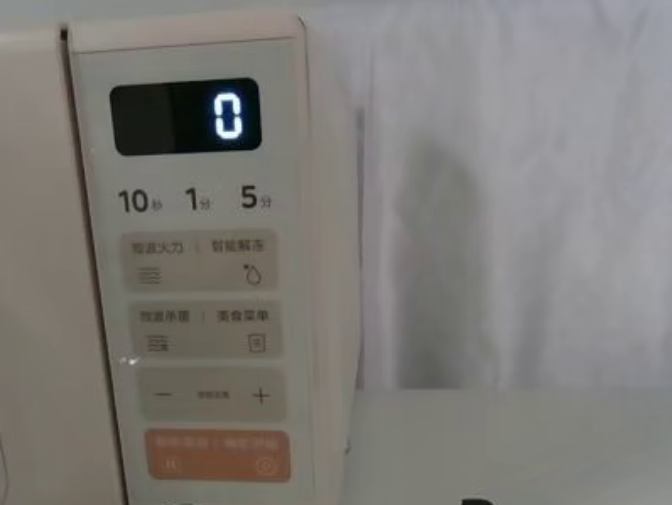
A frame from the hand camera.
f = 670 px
> distance from camera to the surface at <669, 262>, in inches? Roughly is fine. Just the number.
22
> Which is farther from the spot the photo was taken from, the surface at <37, 453> or the surface at <517, 130>?
surface at <517, 130>
> What is the distance between the camera and the surface at <466, 53>, in inches? Roughly is fine. Just the number.
21
> Which of the surface at <368, 137> and the surface at <243, 416> is at the greater distance from the camera?
surface at <368, 137>
